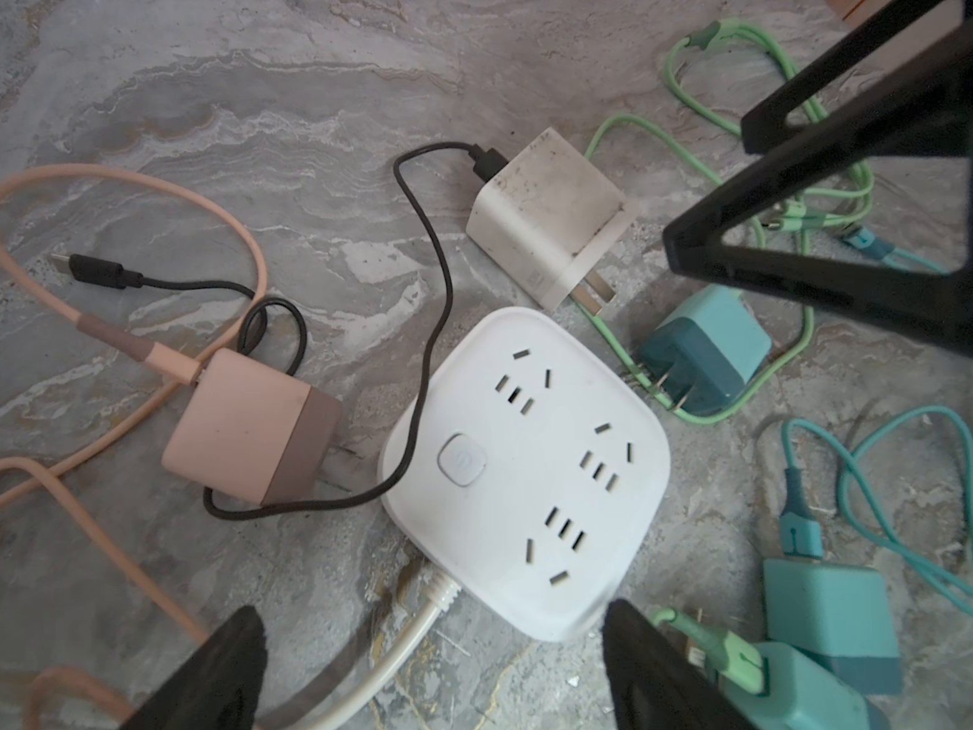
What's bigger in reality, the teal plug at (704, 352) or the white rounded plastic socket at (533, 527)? the white rounded plastic socket
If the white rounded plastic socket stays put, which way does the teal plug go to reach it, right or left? left
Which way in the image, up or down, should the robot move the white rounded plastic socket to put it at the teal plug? up
